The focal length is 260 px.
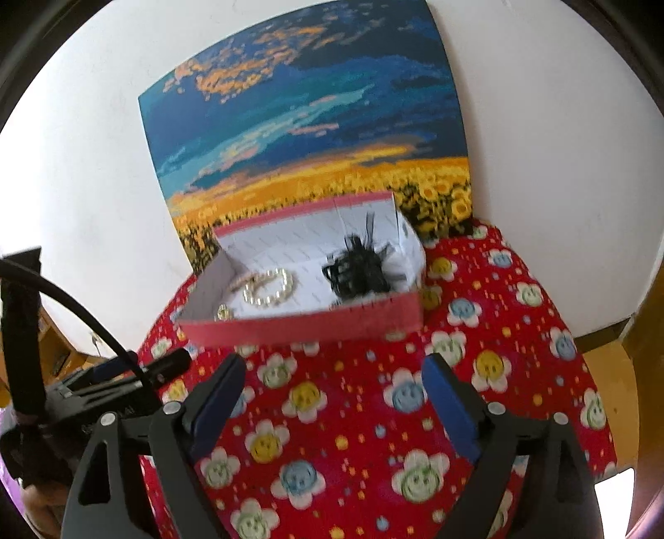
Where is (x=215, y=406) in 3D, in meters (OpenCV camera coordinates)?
(-0.042, 0.043, 0.077)

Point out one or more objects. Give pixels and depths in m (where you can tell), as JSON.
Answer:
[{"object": "bracelet", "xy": [270, 288]}, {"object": "box", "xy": [311, 326], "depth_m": 0.235}]

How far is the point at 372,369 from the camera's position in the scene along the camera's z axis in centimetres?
21.7

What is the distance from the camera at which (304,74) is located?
0.25 meters

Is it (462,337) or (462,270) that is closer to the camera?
(462,337)

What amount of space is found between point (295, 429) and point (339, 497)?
0.07 metres

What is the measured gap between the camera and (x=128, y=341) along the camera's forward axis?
80.9 cm

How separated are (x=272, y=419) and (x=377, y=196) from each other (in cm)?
28.1

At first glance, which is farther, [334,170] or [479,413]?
[334,170]

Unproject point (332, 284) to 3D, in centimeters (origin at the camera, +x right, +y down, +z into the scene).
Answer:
(-0.1, -0.3, 29.9)

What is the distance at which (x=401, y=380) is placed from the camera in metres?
0.20

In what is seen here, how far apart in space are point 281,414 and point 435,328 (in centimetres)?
16.4

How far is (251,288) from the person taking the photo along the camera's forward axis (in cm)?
35.0

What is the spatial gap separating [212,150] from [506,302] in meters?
0.45

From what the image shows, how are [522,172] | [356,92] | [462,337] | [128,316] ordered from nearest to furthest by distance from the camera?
[462,337] → [356,92] → [522,172] → [128,316]

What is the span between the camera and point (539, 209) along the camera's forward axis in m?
0.34

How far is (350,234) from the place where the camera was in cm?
35.9

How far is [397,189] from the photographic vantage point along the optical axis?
327 millimetres
